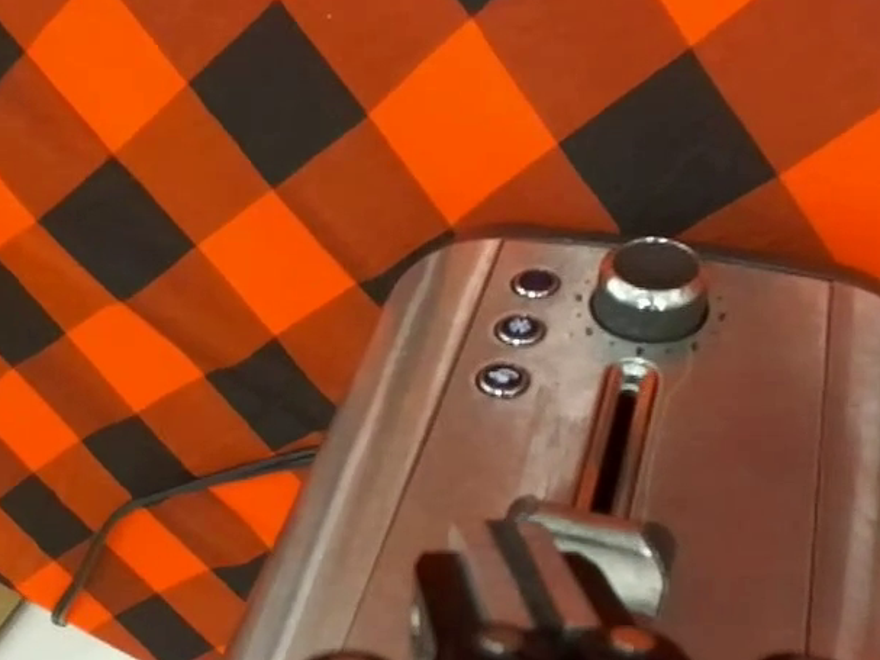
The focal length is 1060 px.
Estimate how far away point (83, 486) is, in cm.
47.4
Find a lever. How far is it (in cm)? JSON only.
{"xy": [628, 557], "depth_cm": 20.3}
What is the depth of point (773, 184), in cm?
27.9
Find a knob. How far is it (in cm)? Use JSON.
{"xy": [651, 293], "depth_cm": 25.4}
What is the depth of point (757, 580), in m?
0.213
